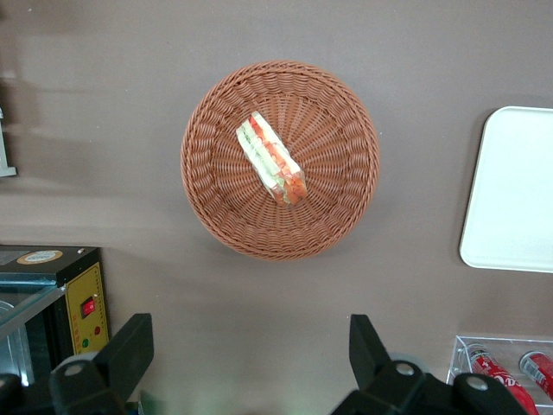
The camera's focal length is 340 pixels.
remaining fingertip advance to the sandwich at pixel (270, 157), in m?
0.294 meters.
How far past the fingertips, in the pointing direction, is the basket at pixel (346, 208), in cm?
36.6 centimeters.
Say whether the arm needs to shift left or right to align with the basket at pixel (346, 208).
Right.
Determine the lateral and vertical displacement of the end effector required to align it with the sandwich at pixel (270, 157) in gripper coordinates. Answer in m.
Right 0.003 meters, up 0.076 meters.
